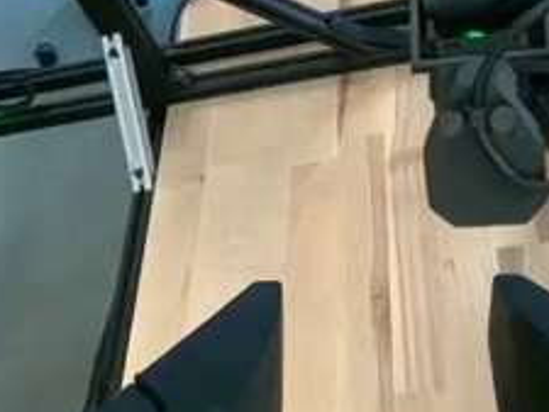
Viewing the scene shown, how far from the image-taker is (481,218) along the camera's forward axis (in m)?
0.387

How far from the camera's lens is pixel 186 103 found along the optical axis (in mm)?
838

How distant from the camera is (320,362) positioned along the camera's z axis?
626mm

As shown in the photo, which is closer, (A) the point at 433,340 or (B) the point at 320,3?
(A) the point at 433,340

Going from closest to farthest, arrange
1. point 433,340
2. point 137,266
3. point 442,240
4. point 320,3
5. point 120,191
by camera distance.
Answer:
point 433,340 < point 442,240 < point 137,266 < point 120,191 < point 320,3

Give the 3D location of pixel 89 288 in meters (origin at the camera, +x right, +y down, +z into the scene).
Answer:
(-0.176, 0.079, 0.771)

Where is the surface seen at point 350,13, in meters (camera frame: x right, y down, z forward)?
(0.078, -0.197, 0.806)

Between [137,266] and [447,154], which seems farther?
[137,266]

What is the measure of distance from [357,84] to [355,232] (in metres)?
0.173

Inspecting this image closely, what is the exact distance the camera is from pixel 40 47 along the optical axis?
239.0cm

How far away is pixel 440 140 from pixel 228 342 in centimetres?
30.6

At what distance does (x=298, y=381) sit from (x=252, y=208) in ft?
0.584

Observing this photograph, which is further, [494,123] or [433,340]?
[433,340]

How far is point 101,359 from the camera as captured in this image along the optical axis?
688 mm

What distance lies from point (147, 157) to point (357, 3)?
0.275 metres

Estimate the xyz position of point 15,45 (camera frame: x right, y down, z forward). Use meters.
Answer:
(-0.795, -0.498, 2.475)

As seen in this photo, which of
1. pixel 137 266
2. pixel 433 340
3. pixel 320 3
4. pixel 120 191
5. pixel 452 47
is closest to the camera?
pixel 452 47

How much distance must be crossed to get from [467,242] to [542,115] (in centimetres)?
23.0

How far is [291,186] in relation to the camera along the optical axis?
0.733 m

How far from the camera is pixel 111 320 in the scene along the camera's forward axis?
0.708 m

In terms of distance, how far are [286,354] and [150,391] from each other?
573 mm

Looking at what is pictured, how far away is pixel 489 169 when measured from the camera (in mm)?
368

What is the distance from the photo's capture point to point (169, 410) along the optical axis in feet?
0.229
